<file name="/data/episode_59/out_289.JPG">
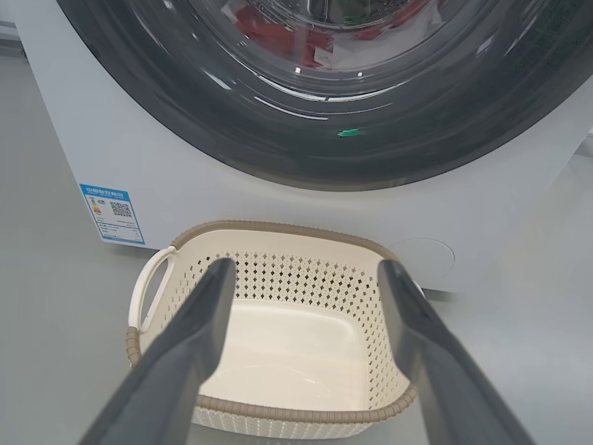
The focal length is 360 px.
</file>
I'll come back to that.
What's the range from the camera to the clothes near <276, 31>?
The clothes near <276, 31> appears at a camera distance of 361 mm.
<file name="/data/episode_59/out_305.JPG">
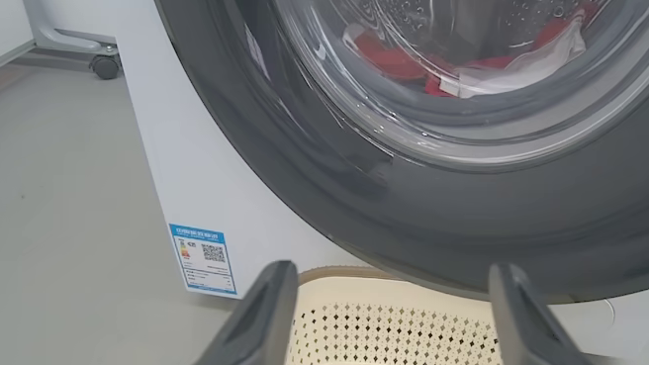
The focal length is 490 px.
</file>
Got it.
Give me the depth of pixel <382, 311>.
Pixel <382, 311> is at a depth of 514 mm.
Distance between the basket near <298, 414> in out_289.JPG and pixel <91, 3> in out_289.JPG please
Straight-line distance, the basket near <298, 414> in out_289.JPG to pixel <91, 3> in out_289.JPG: 382 mm.
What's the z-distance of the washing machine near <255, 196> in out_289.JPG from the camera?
The washing machine near <255, 196> in out_289.JPG is at a depth of 453 mm.
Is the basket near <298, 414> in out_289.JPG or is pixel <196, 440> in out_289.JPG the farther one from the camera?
Comparing the basket near <298, 414> in out_289.JPG with pixel <196, 440> in out_289.JPG, the object at greater depth is pixel <196, 440> in out_289.JPG.
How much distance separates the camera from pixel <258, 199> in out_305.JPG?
Pixel <258, 199> in out_305.JPG lies at roughly 516 mm from the camera.
